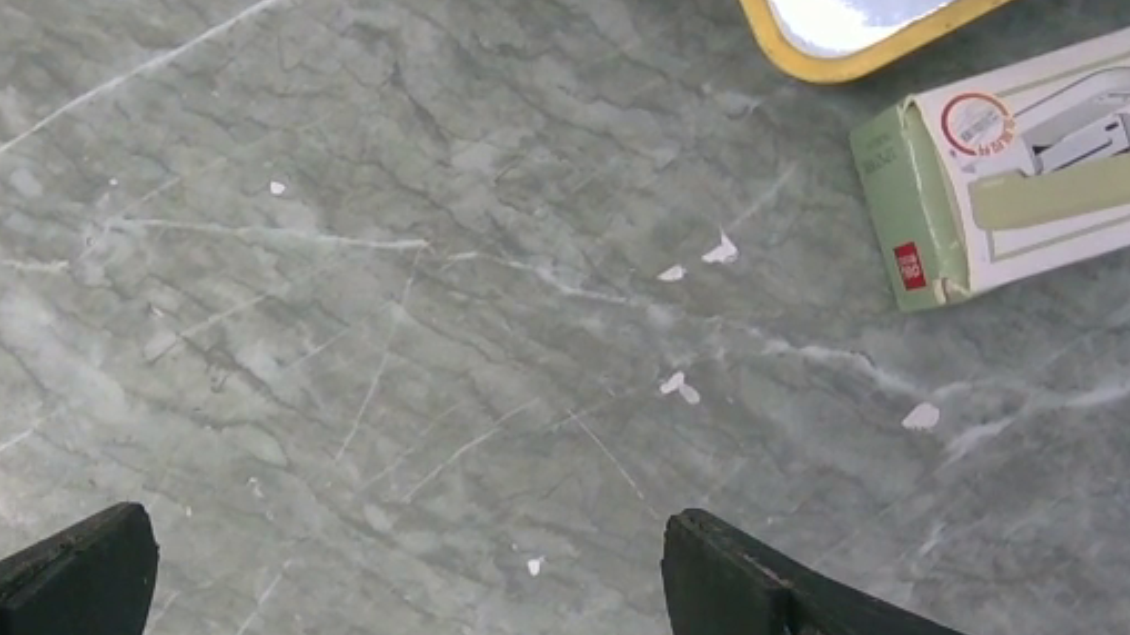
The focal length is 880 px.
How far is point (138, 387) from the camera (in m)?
0.256
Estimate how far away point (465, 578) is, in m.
0.259
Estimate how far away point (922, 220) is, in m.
0.224
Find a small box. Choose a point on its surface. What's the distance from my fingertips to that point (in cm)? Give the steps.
Where the fingertips would meet: pixel (422, 516), depth ≈ 14.9 cm
Small box: pixel (997, 174), depth ≈ 21.6 cm
Ahead = object depth - fingertip depth = 21.6 - 14.9 = 6.7 cm
Right of the fingertips ≈ 14.3 cm
Down from the fingertips ≈ -7.8 cm
Distance = √(ahead² + right² + down²) = √(6.7² + 14.3² + (-7.8)²) = 17.6 cm
